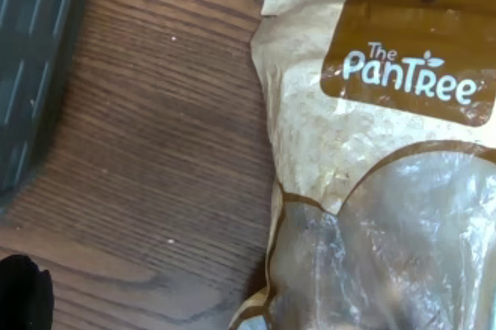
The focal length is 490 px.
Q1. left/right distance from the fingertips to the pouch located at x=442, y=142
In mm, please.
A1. 66 mm to the right

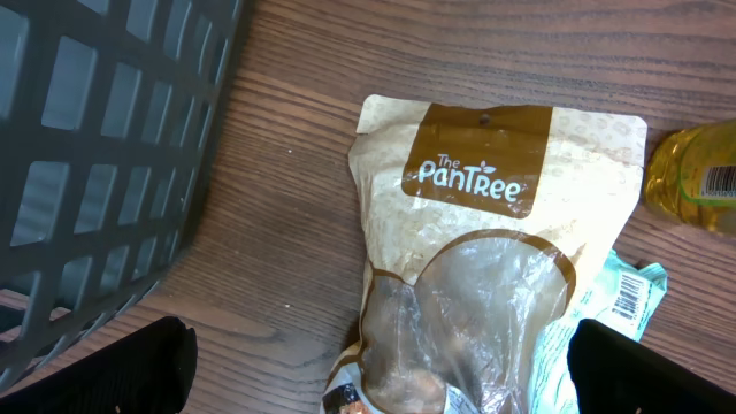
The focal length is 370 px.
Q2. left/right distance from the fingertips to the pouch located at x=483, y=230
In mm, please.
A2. 61 mm to the right

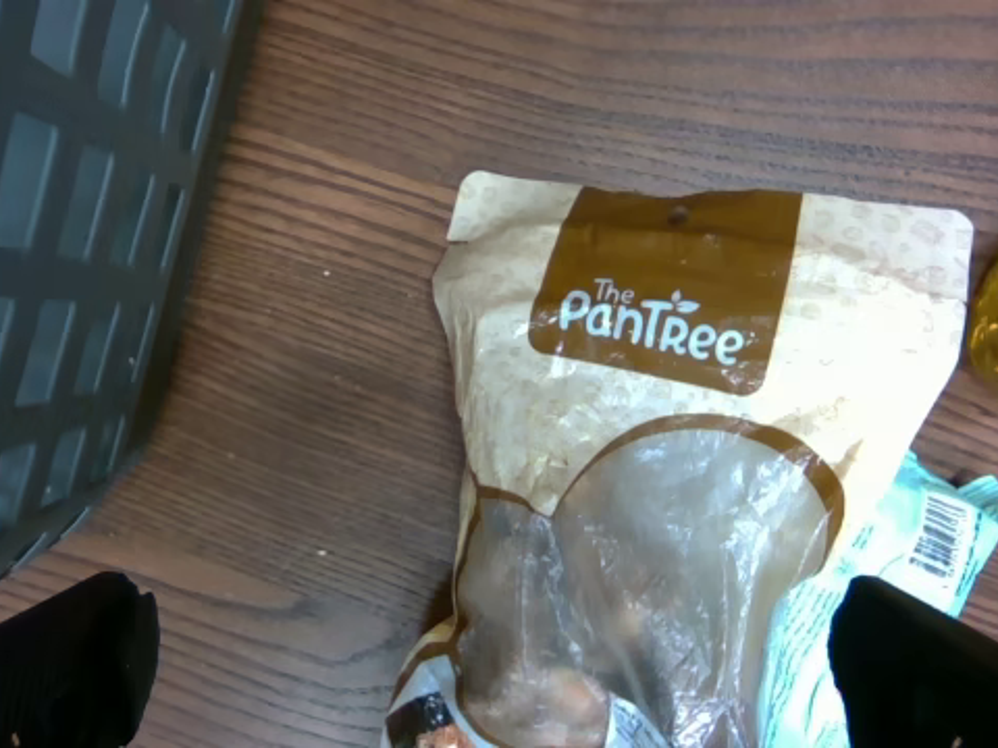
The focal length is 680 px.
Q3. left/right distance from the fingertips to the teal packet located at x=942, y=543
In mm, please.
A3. 152 mm to the right

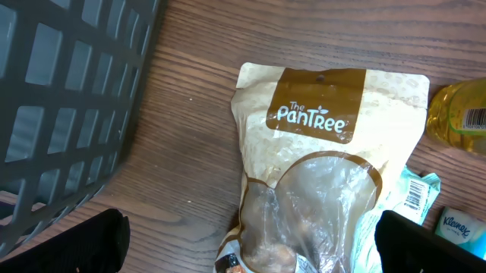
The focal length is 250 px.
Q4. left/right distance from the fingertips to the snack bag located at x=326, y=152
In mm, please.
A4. 66 mm to the right

